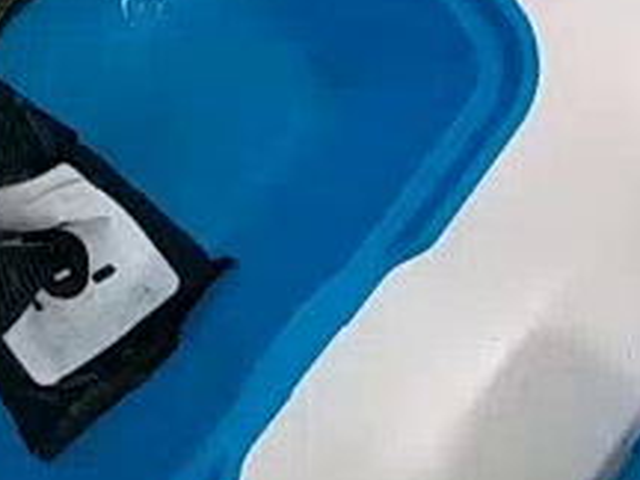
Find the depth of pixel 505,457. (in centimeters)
Pixel 505,457 sits about 32.2 centimeters away.
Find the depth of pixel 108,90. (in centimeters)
Pixel 108,90 sits about 21.1 centimeters away.
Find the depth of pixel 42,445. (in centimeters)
Pixel 42,445 sits about 19.1 centimeters away.
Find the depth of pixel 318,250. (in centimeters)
Pixel 318,250 sits about 19.9 centimeters away.
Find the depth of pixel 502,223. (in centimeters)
Pixel 502,223 sits about 30.1 centimeters away.
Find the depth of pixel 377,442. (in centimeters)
Pixel 377,442 sits about 28.7 centimeters away.
